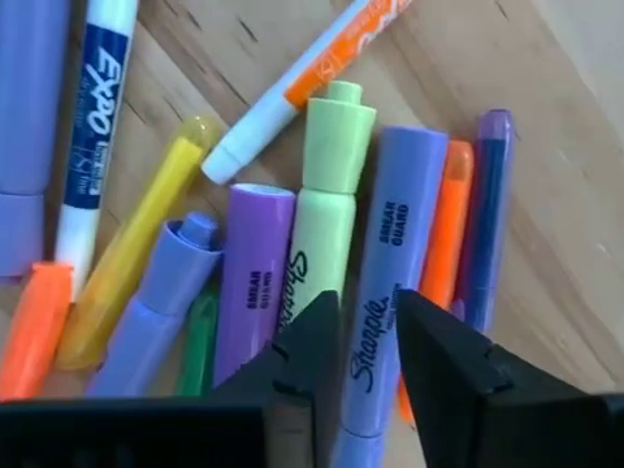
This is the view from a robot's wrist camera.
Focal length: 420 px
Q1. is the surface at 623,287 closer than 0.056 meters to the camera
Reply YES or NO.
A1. NO

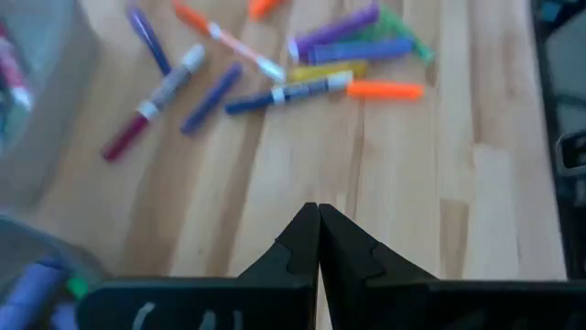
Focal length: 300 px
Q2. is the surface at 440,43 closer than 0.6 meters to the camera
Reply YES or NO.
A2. YES

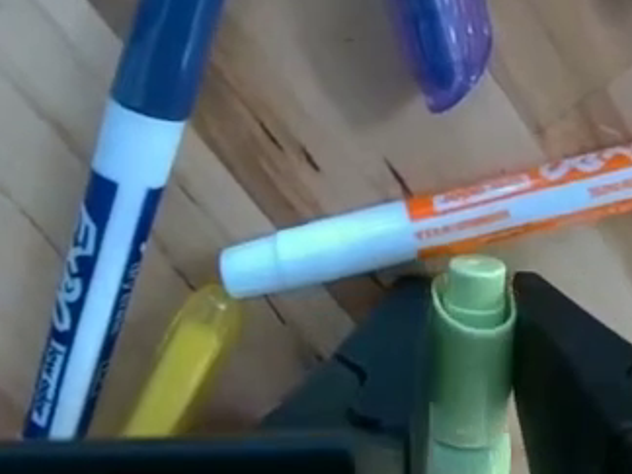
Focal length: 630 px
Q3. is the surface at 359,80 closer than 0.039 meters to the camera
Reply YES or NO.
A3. NO

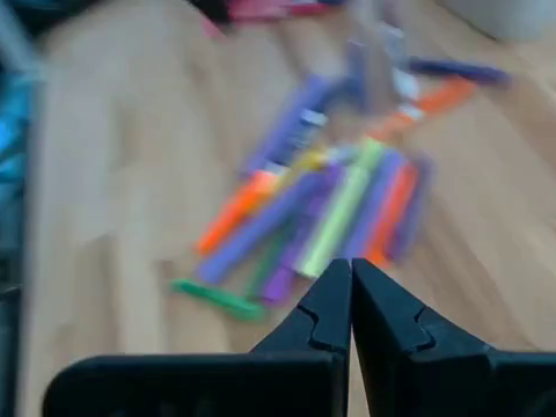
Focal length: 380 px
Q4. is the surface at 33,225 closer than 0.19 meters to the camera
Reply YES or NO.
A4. NO

